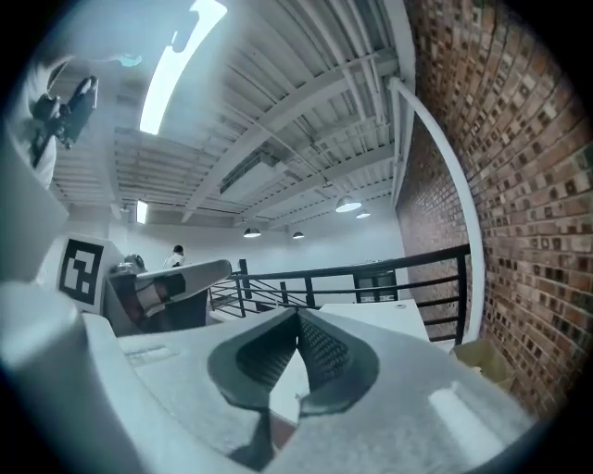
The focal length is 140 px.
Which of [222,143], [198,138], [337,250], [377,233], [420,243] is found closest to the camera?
[198,138]

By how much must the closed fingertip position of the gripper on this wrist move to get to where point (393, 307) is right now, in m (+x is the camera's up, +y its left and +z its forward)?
(-0.349, -0.560, 0.570)

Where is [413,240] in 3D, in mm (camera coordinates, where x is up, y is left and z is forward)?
(-37, -3023, 3065)

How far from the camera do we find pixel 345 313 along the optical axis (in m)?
0.784

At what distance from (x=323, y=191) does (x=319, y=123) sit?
2626mm

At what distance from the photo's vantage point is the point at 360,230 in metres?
5.954

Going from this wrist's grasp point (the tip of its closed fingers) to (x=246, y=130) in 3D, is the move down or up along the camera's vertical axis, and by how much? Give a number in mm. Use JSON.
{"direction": "up", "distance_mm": 1624}

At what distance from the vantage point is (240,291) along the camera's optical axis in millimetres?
2252

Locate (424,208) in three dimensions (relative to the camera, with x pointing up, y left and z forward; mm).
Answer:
(486, -2044, 1784)

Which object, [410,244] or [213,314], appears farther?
[410,244]

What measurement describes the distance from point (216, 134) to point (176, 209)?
3149mm

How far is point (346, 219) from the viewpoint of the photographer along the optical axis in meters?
6.240

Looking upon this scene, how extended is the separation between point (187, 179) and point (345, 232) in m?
6.044

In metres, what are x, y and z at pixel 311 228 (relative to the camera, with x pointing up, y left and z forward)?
(0.542, -0.699, 7.134)

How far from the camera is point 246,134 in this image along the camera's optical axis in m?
1.628

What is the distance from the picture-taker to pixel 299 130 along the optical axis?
73.82 inches

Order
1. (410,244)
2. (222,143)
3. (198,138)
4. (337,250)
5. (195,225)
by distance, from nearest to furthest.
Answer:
(198,138) → (222,143) → (410,244) → (195,225) → (337,250)

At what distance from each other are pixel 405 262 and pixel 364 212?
13.340ft

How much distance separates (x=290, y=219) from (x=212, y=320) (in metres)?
4.589

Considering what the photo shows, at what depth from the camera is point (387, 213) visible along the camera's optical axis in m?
5.351

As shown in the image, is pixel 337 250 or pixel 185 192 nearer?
pixel 185 192

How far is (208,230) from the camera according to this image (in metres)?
4.428

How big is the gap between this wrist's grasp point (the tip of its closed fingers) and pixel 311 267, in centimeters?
720.0

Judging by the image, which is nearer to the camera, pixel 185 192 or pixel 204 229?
pixel 185 192

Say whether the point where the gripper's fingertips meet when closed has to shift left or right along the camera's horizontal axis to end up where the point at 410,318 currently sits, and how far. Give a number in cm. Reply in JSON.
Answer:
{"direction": "right", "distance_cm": 55.1}

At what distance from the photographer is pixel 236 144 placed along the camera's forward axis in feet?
5.755

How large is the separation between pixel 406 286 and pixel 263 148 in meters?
2.683
